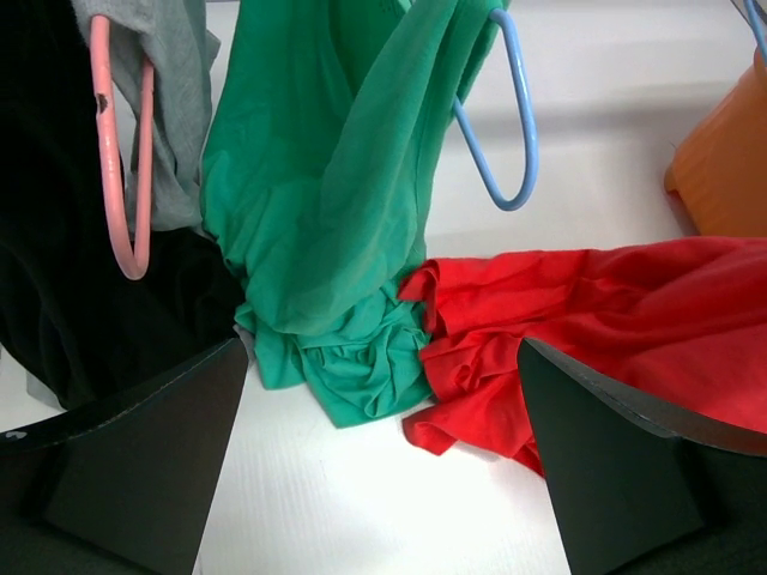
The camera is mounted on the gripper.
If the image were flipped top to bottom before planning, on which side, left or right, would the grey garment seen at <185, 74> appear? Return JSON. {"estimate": "left"}
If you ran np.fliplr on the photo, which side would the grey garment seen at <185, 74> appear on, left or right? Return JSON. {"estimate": "right"}
